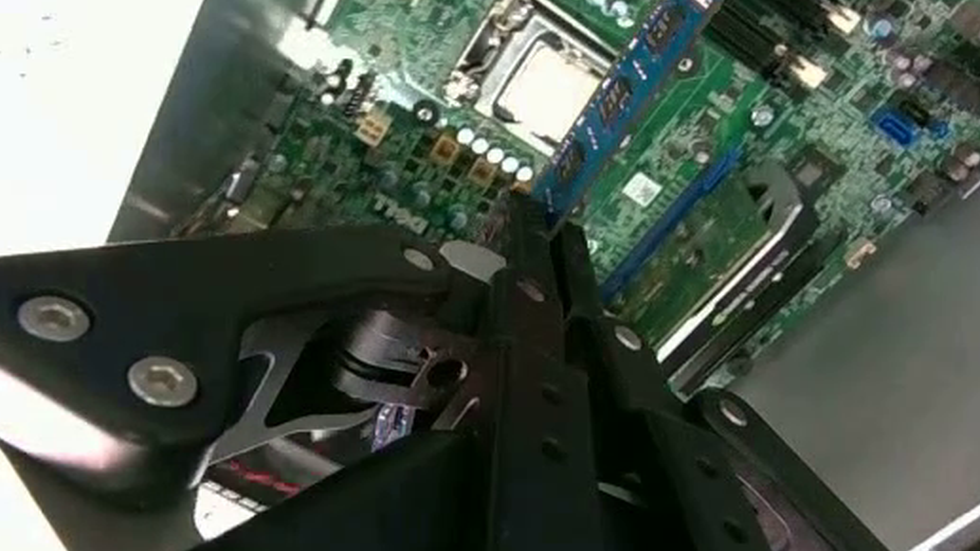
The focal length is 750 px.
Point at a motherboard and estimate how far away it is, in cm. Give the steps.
Position in the image: (816, 120)
Edge pixels: (323, 3), (944, 202)
Size in the image = √((944 - 323)² + (202 - 3)²) = 652 px
Physical size ≈ 26.3 cm
Distance from the camera = focal length × physical size / size in the image = 750 × 26.3 / 652 = 30.3 cm
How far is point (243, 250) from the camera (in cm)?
9.8
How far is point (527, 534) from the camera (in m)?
0.07
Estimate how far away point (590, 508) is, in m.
0.08
